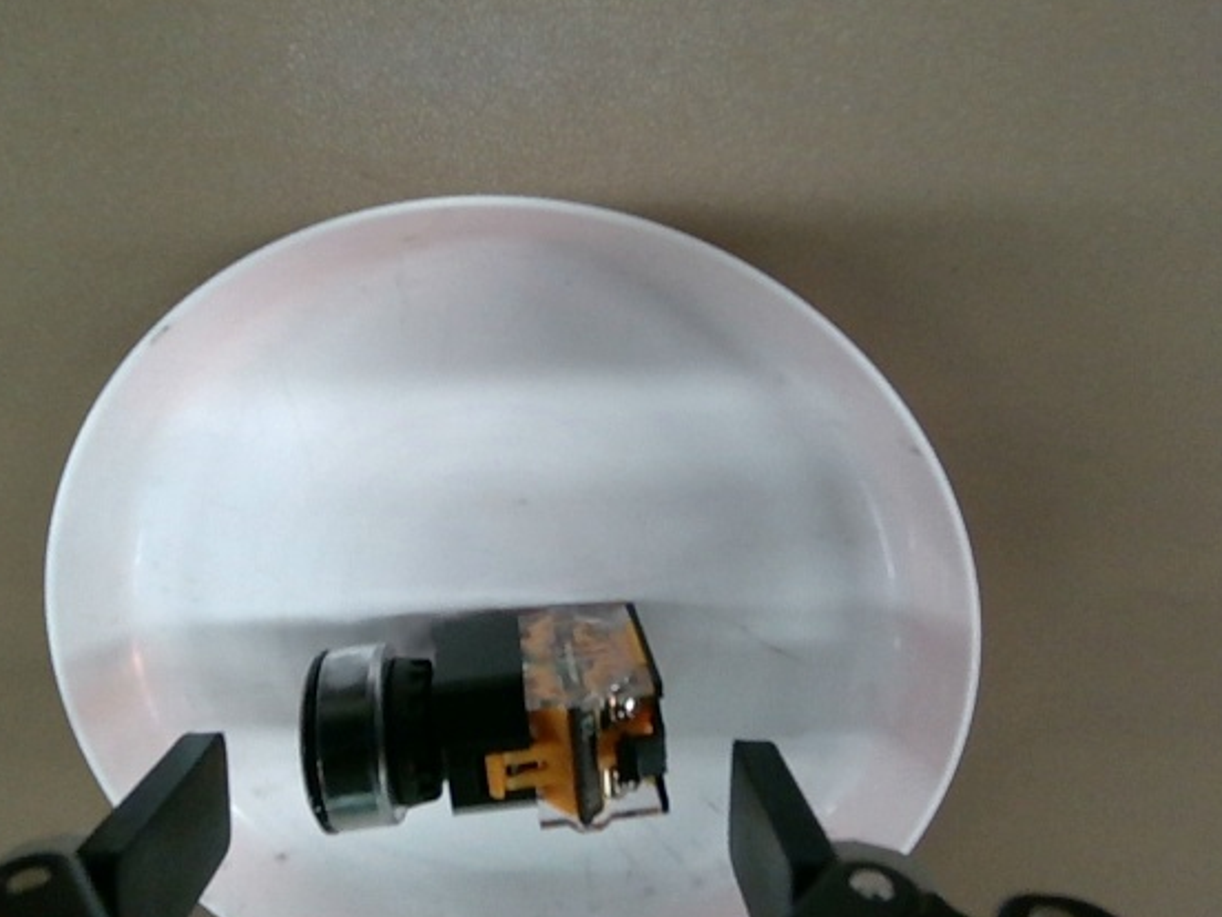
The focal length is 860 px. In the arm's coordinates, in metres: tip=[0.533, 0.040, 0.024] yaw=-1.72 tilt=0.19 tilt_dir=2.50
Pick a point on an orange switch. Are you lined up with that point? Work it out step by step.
Orange switch: at (488, 740)
Where the gripper would land: (487, 760)
Offset right in the image ≈ 0.001 m
Offset up in the image ≈ 0.009 m
Image right, in the arm's axes = (cos(yaw), sin(yaw)) = (cos(-1.72), sin(-1.72)) = (-0.149, -0.989)
Image up, in the arm's axes = (-sin(yaw), cos(yaw)) = (0.989, -0.149)
Move = offset right × image right + offset up × image up = 0.001 × (-0.149, -0.989) + 0.009 × (0.989, -0.149) = (0.009, -0.002) m
Goal = tip + move = (0.533, 0.040) + (0.009, -0.002) = (0.542, 0.038) m
Distance to move = √(0.009² + (-0.002)²) = 0.009 m
Lined up (within 0.02 m)? 0.009 < 0.02, so yes
